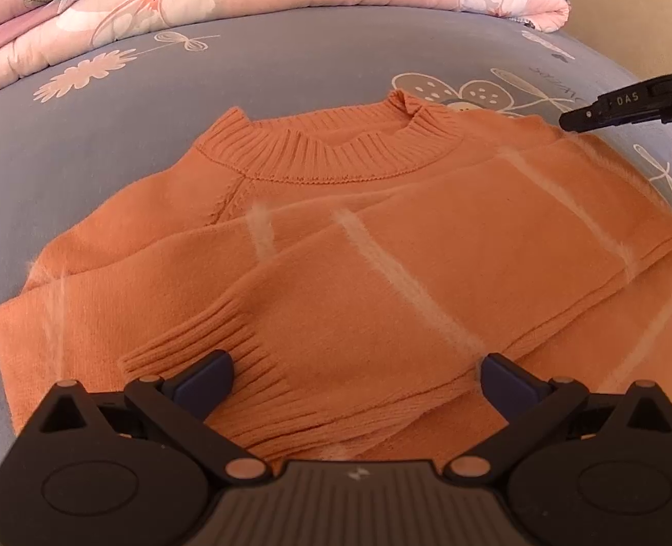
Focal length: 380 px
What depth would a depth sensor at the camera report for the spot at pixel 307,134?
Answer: Close to 0.255 m.
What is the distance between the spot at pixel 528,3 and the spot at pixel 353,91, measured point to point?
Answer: approx 0.669 m
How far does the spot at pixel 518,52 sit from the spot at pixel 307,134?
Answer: About 0.455 m.
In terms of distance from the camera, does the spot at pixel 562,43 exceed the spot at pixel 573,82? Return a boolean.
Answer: true
